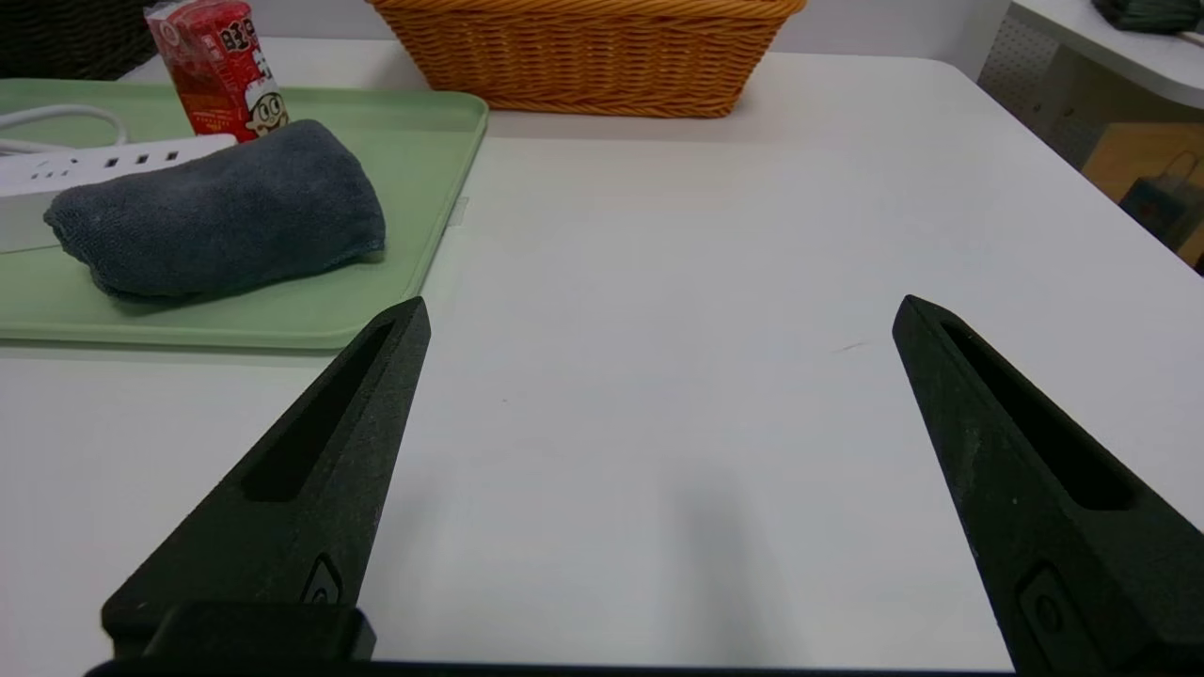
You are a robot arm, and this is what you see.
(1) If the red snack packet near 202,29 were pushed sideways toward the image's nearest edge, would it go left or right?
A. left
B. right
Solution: A.
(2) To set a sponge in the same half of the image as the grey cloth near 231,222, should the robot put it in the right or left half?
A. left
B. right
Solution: A.
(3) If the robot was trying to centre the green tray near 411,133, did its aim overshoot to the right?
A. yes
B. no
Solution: A.
